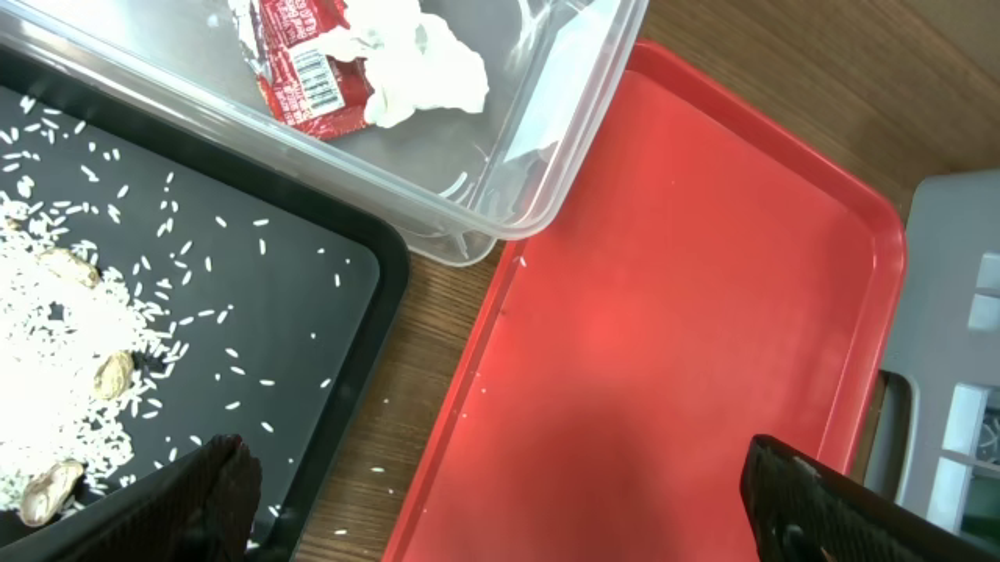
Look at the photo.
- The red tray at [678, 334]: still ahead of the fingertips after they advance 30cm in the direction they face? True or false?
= false
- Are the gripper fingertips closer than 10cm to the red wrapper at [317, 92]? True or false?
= false
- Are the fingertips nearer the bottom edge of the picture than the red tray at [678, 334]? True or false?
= true
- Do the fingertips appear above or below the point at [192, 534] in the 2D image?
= above
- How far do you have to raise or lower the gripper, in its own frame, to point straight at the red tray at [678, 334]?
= down 10.3cm
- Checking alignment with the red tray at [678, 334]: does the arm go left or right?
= right
